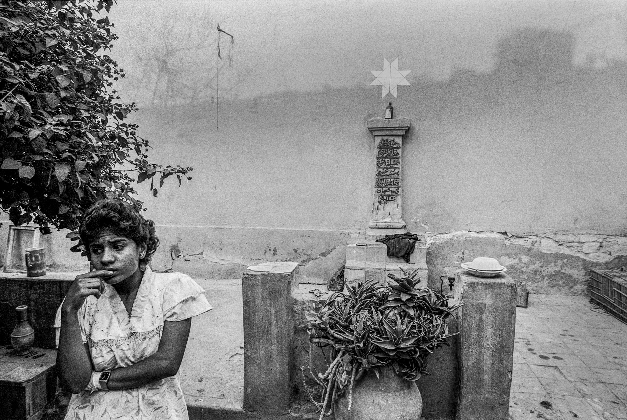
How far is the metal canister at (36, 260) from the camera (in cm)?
304.5
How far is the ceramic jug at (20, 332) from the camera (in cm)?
269.7
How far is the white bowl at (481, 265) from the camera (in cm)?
210.4
